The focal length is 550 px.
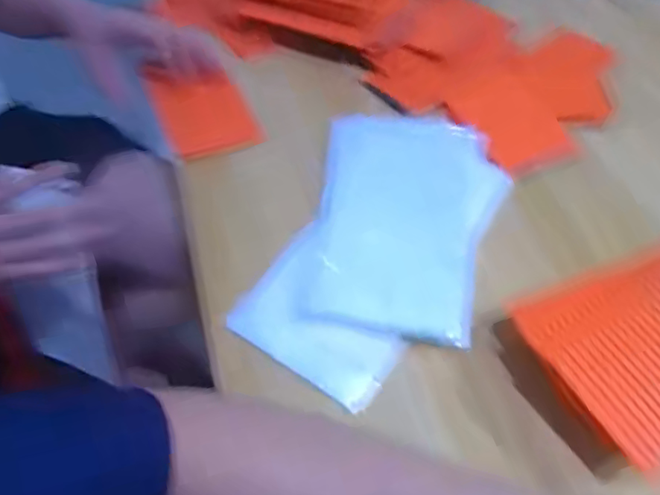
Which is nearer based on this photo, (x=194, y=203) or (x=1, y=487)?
(x=1, y=487)

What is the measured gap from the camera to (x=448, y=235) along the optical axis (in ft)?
1.650

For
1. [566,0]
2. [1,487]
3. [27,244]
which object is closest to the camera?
[1,487]

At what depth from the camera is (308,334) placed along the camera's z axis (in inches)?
17.41

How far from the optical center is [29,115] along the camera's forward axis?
74.0 centimetres

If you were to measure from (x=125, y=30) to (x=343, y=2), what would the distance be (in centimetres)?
26.3

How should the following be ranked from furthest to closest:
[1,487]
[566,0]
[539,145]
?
[566,0]
[539,145]
[1,487]

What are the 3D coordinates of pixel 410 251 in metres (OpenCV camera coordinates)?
(0.071, 0.004, 0.490)

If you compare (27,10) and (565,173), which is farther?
(27,10)

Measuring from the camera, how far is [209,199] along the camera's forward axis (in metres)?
0.687

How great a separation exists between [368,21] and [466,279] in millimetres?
381

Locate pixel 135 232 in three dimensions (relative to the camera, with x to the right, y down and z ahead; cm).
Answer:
(-24.2, -1.8, 68.7)

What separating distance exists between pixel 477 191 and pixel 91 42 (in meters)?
0.512

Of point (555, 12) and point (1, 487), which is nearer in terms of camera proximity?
point (1, 487)

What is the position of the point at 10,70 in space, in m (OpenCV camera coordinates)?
(-0.422, -0.234, 0.734)

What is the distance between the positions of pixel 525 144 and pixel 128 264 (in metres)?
0.507

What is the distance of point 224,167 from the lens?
660 mm

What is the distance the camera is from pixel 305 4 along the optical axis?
2.260 feet

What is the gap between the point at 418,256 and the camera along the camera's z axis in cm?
48.7

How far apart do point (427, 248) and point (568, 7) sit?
0.795 m

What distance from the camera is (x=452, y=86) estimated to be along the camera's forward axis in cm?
67.2

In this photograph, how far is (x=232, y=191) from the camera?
2.251 feet

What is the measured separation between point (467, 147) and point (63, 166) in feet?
1.227
